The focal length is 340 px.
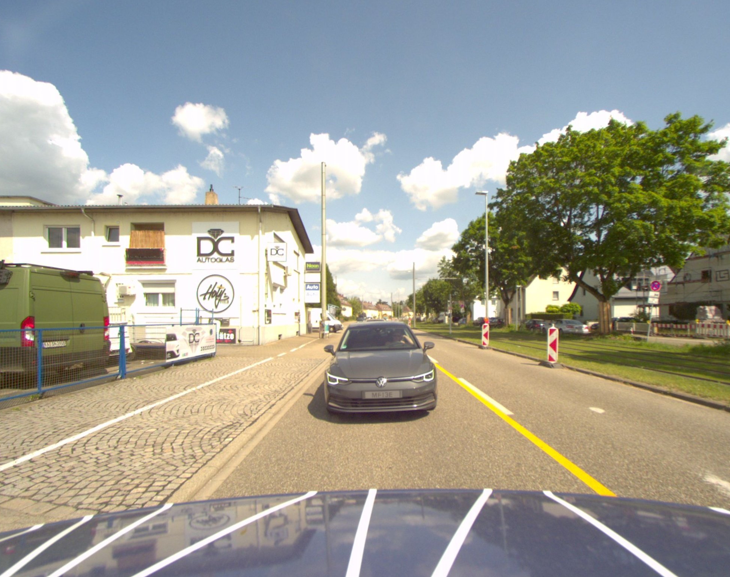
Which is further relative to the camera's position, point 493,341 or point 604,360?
point 493,341

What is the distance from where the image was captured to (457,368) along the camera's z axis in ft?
33.8

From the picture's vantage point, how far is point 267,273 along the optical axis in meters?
18.6

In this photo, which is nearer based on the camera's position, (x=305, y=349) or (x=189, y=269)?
(x=305, y=349)

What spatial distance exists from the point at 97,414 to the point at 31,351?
2.65 meters

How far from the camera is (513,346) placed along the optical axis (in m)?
18.0

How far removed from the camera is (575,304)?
42974mm

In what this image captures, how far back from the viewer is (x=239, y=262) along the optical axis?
18.2 meters

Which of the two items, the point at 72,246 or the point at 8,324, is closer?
the point at 8,324

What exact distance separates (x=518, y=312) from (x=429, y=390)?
6361 cm

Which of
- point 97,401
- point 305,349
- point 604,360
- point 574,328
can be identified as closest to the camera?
point 97,401

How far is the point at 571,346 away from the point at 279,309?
55.4 feet

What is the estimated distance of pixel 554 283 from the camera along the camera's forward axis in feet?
194

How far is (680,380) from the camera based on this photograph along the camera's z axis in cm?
828

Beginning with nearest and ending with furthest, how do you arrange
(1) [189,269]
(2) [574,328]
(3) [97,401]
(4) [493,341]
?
1. (3) [97,401]
2. (1) [189,269]
3. (4) [493,341]
4. (2) [574,328]

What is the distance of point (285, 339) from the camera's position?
2169 cm

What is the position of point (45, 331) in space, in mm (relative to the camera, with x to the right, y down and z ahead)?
(-6602, 915, 7172)

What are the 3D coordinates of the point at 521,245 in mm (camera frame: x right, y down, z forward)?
(16941, -4489, 36617)

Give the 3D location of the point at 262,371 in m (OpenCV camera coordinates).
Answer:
(-3.08, 2.53, 10.23)

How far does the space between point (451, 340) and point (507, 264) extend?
1666 centimetres

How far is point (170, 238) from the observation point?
60.6 ft

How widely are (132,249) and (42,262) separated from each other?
4.98 m

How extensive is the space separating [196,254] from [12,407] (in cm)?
1371
